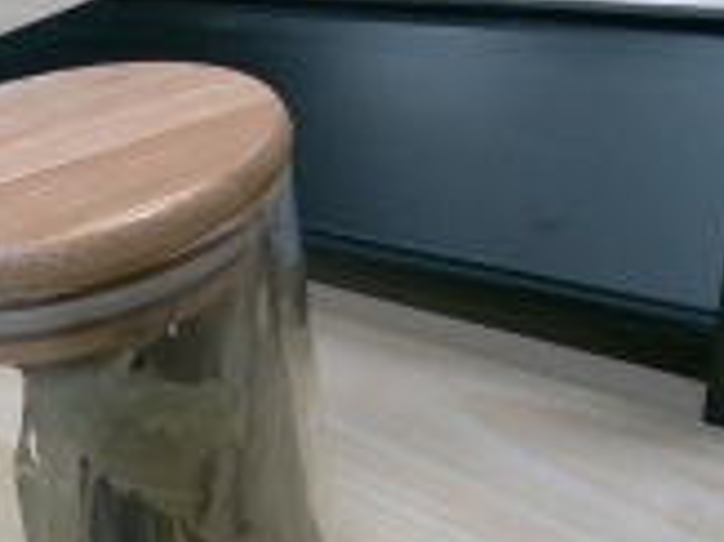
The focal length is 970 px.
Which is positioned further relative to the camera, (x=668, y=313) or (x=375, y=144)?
(x=375, y=144)

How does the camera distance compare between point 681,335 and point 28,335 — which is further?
point 681,335

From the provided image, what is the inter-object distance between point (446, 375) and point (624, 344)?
0.132 ft

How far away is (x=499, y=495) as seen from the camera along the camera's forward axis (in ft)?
0.609

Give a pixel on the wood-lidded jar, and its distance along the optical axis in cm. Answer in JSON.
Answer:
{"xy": [77, 388], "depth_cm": 10.0}

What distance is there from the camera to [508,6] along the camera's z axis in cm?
41.8

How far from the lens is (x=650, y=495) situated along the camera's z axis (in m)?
0.184

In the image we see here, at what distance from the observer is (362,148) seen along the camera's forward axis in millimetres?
311

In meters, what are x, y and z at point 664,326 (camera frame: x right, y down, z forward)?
(0.062, 0.012, 0.210)

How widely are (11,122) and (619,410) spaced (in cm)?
14.0

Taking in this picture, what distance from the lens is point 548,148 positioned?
11.73 inches

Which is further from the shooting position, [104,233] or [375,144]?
[375,144]

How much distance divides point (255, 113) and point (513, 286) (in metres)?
0.128

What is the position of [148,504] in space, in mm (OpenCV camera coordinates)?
(-26, 28, 113)

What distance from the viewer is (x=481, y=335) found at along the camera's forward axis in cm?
23.5

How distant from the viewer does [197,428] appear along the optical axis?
111mm

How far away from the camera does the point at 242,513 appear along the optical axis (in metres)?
0.123

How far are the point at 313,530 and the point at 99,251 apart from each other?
2.77 inches
